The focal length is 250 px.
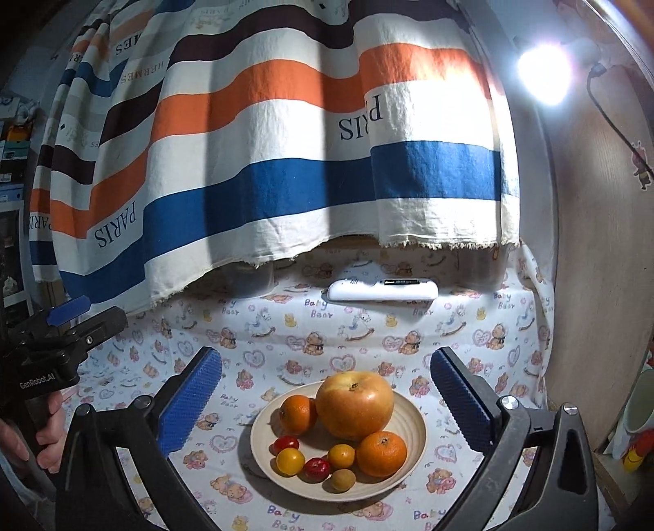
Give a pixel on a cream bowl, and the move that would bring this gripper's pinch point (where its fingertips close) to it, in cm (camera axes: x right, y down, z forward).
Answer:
[413,413], offset (10.4, 13.1, 13.0)

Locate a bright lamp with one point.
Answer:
[543,73]

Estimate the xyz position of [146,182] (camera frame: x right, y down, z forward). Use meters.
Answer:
(-0.210, -0.108, 0.223)

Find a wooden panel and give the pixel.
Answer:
(592,244)

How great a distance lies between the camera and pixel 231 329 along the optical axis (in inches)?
13.64

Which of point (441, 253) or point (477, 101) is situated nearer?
point (477, 101)

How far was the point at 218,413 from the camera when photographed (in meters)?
0.294

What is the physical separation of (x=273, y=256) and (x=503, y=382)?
365mm

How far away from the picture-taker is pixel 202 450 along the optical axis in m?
0.219

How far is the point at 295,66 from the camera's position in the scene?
234mm

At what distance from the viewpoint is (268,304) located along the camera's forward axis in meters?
0.337

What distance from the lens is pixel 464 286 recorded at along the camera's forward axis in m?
0.333

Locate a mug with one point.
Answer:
(642,408)

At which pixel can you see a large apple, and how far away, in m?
(354, 404), 0.222 m

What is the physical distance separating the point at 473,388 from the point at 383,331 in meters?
0.254

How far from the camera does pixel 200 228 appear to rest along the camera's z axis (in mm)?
283

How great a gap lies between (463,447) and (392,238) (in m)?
0.275

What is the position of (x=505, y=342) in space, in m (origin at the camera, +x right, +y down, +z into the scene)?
(0.258, 0.096, 0.285)

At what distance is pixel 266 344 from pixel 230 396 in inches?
4.24

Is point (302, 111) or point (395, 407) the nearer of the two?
point (302, 111)

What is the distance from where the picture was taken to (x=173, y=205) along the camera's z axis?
24.4cm

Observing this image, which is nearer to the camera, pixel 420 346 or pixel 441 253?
pixel 420 346
